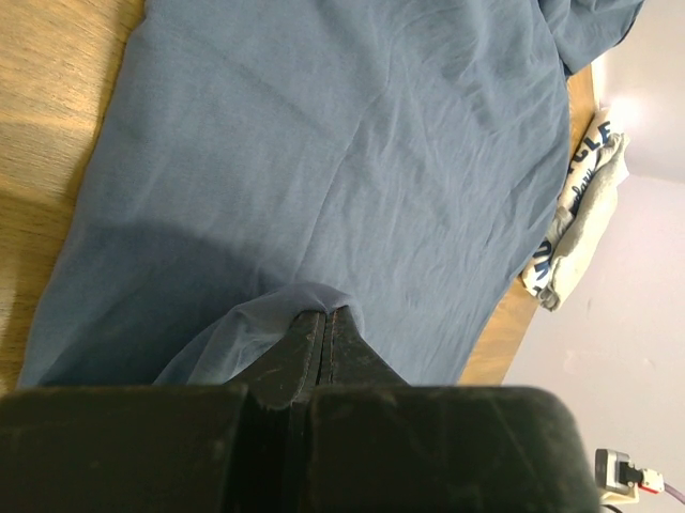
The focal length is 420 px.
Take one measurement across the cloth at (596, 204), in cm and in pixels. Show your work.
True size ≈ 28.1 cm
Edge pixels: (550, 309), (627, 136)
Apparent size = √((627 − 550)² + (309 − 136)²) = 189 px
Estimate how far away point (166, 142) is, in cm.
14.4
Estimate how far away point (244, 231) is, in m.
0.185
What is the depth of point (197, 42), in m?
0.139
